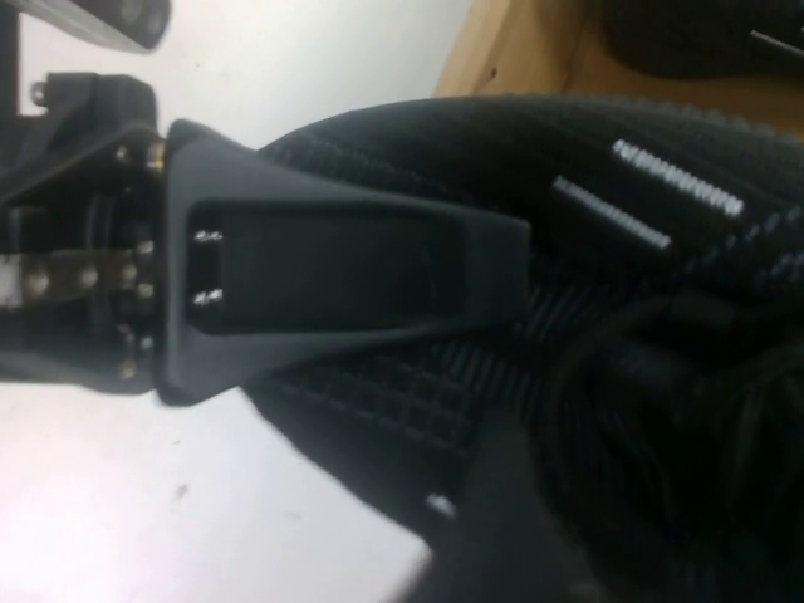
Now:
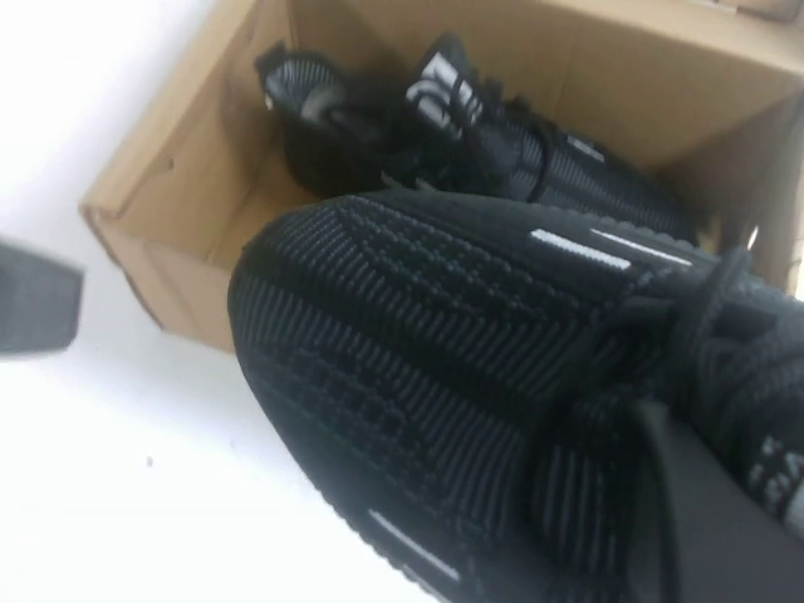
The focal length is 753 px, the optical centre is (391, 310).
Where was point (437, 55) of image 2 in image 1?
out of view
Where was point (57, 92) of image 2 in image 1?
[338, 21]
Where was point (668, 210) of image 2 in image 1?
out of view
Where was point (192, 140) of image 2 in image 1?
[512, 37]
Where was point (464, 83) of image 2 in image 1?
out of view
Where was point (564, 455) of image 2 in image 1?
moved
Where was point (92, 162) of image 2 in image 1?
[387, 89]
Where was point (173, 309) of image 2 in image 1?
hidden
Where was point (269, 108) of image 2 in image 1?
out of view
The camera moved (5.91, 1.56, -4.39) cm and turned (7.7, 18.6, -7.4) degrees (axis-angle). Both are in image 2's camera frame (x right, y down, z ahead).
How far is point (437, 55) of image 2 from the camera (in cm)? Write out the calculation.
Same point in image 1: out of view, so can't triangulate
Depth by eye ~ 39.4 cm
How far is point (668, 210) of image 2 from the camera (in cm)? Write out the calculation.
Same point in image 1: out of view, so can't triangulate
Depth by eye ~ 44.4 cm
